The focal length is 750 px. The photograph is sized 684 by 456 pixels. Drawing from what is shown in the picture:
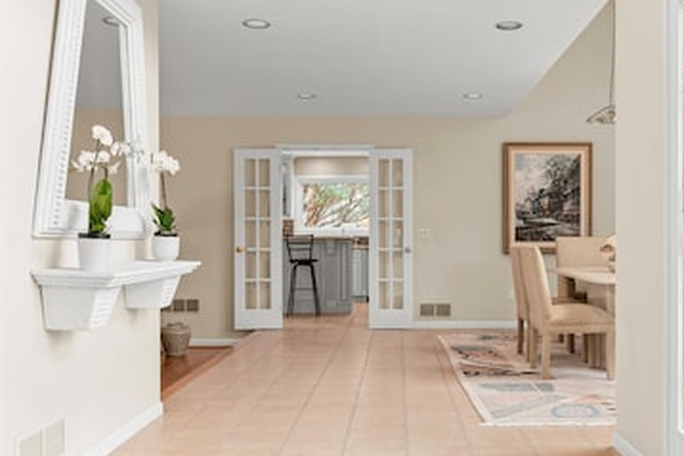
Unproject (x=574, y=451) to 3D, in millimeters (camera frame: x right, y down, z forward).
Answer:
(1084, 1044, 3410)

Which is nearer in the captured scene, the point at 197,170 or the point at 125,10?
the point at 125,10

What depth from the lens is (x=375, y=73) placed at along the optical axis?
6.33 meters

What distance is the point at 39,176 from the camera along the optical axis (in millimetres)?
2971

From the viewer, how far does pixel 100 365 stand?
3.51 metres

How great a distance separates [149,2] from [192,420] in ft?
7.61

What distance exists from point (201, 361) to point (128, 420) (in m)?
2.94

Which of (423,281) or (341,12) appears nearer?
(341,12)

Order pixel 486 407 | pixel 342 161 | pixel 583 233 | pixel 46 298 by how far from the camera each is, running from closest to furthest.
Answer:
pixel 46 298 < pixel 486 407 < pixel 583 233 < pixel 342 161

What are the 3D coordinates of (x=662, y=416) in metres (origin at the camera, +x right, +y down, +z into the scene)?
(1.25, 0.74, 2.82)

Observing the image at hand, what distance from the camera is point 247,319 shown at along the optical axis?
8519 millimetres

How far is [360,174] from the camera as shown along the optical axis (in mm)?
12784

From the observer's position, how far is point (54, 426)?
3.03 m

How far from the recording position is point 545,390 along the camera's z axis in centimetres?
484

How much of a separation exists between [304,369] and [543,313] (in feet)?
6.27

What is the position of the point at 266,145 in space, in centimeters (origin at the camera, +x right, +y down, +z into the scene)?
(-84, -93, 863)

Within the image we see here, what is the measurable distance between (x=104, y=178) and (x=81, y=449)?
1178 millimetres

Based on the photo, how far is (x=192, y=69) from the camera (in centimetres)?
632

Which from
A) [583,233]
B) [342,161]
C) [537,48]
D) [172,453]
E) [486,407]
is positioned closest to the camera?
[172,453]

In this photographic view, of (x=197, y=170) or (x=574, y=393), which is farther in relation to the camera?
(x=197, y=170)

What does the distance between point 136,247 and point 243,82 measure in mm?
3079

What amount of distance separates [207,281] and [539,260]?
14.4ft

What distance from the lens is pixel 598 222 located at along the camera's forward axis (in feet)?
27.5
